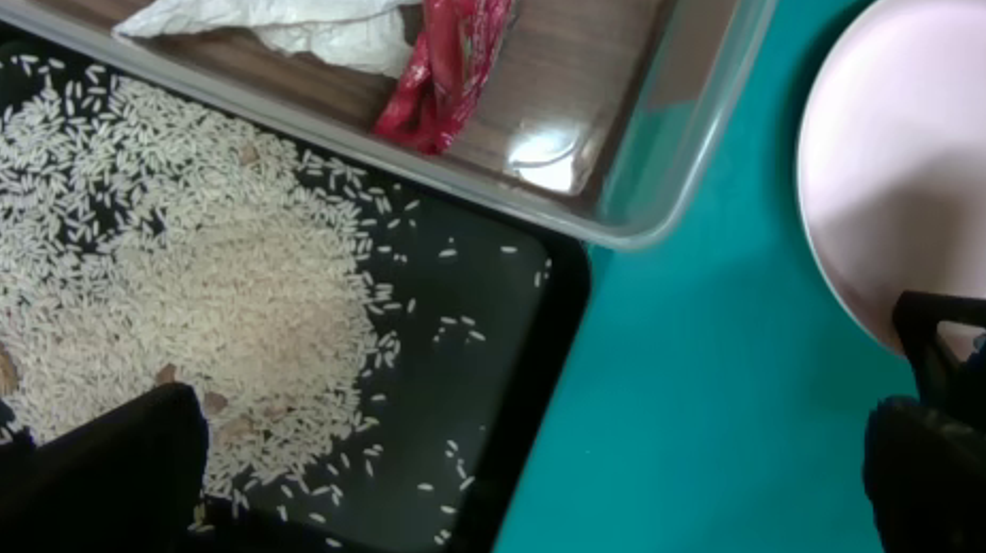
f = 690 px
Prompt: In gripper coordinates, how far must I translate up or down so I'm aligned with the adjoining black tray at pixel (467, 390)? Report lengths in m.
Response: Down: 0.142 m.

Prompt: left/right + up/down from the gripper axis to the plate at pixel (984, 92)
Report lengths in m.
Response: Right: 0.212 m and down: 0.035 m.

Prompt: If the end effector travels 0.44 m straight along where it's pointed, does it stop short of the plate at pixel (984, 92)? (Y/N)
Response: N.

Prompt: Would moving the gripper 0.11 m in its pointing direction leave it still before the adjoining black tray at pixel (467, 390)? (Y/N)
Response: Y.

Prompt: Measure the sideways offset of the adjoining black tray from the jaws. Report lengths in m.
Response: Left: 0.031 m.

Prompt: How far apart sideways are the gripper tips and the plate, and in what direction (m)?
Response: Right: 0.212 m.

